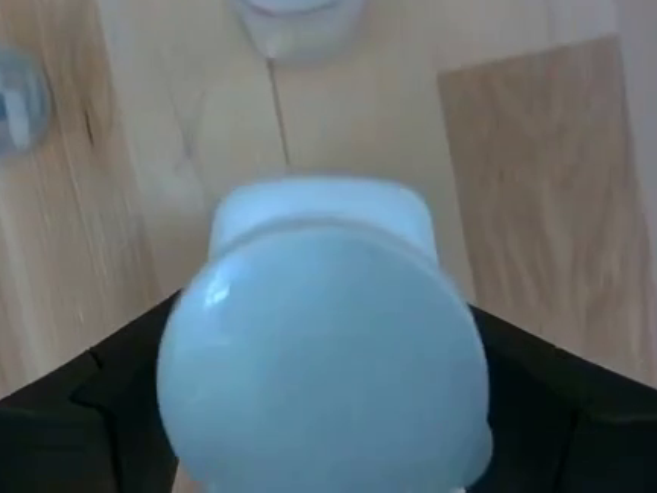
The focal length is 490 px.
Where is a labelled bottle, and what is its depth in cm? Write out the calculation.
Position in the image: (321, 353)
Endpoints: (163, 334), (479, 334)
Size in the image = 479 - 163 = 316 px
Physical size ≈ 4.3 cm
Distance = focal length * physical size / size in the image = 490 * 4.3 / 316 = 6.7 cm
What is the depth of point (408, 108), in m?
0.132
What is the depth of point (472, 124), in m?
0.130
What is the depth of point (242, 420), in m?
0.066
